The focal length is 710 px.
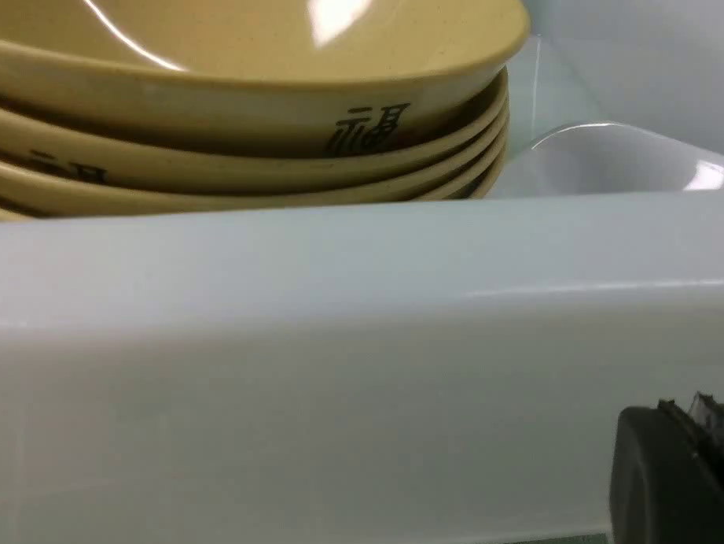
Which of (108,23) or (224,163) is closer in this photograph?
(224,163)

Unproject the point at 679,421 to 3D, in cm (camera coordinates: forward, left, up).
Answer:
(10.4, -4.8, -2.2)

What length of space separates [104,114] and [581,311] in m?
0.118

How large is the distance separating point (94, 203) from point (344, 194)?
6.2 centimetres

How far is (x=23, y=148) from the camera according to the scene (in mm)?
178

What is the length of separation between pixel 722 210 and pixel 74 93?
0.460 ft

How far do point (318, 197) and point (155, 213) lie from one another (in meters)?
0.041

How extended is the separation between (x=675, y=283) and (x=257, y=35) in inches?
9.54

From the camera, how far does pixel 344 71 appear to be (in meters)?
0.299

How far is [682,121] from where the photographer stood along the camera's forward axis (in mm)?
381

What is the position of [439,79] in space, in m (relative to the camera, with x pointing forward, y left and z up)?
(0.187, -0.021, 0.051)

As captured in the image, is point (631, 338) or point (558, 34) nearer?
point (631, 338)

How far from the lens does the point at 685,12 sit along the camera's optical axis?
0.379 metres

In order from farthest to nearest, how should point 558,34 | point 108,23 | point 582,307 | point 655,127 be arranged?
point 558,34 > point 655,127 > point 108,23 > point 582,307

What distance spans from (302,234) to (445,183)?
0.100 meters

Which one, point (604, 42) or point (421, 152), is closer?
point (421, 152)

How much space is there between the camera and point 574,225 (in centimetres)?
12.4

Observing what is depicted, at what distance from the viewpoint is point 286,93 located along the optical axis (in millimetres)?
167

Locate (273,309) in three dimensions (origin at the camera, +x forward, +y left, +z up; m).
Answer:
(0.114, 0.014, -0.006)

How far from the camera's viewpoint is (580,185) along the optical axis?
31.5 centimetres

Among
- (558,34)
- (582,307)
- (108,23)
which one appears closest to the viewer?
(582,307)

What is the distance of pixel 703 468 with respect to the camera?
9.2cm

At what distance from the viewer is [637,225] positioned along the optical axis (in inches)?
4.90
